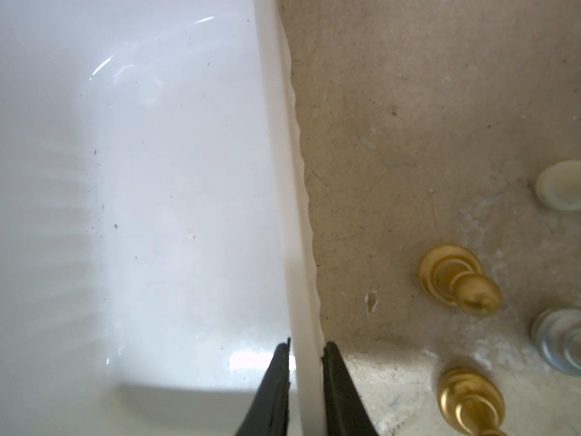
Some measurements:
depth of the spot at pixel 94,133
approx. 6.2 in
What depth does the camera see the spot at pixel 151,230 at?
approx. 5.9 in
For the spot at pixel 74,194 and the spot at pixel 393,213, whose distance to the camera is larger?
the spot at pixel 74,194
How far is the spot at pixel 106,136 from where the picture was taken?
approx. 6.1 in
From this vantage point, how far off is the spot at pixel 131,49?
approx. 5.8 in
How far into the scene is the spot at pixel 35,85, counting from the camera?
approx. 5.6 in
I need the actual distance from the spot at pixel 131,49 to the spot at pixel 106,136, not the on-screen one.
approx. 2.0 in
